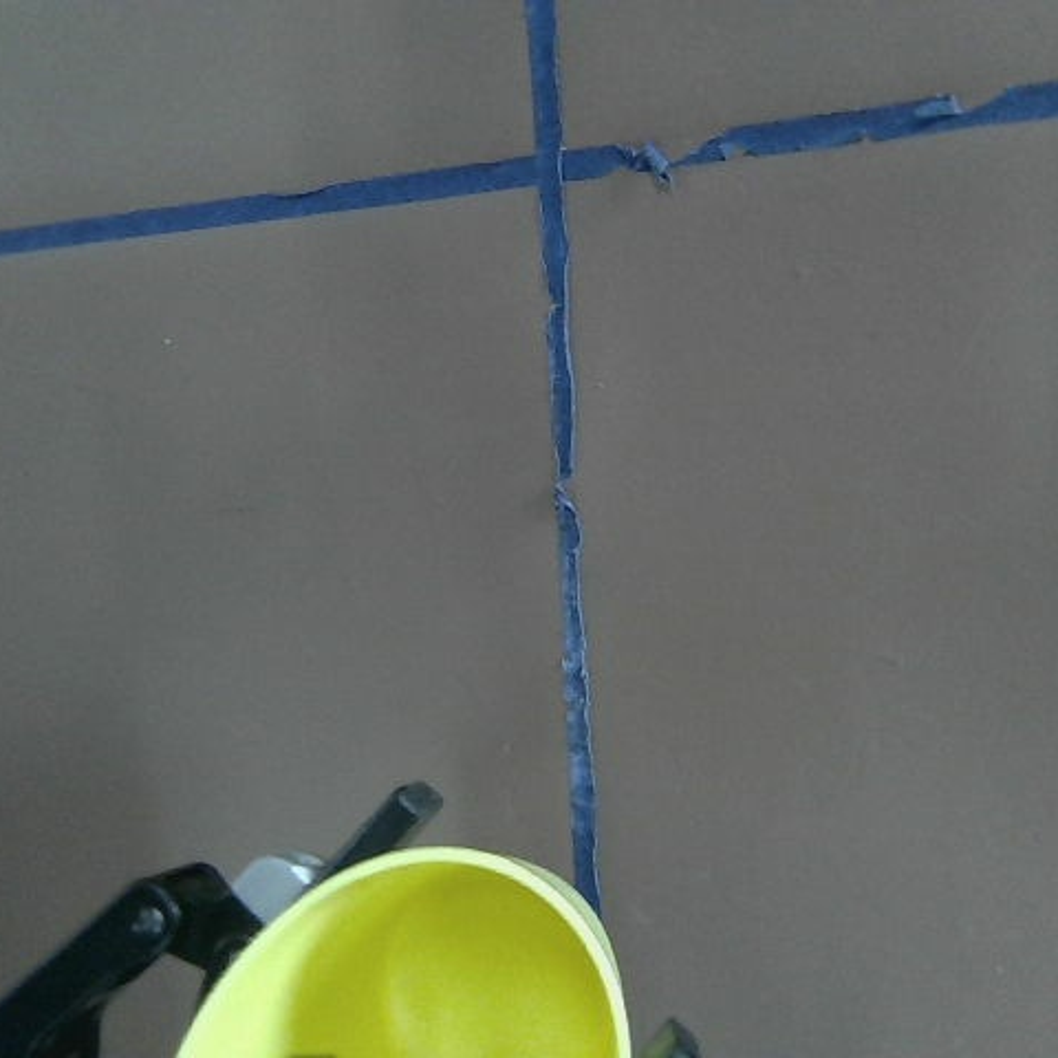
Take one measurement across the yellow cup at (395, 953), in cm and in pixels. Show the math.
Actual size ≈ 6.7 cm
Endpoints: (243, 953), (611, 953)
Apparent size = 611 - 243 = 368 px
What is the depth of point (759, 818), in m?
0.351
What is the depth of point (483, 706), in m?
0.381
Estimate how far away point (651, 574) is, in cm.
35.0
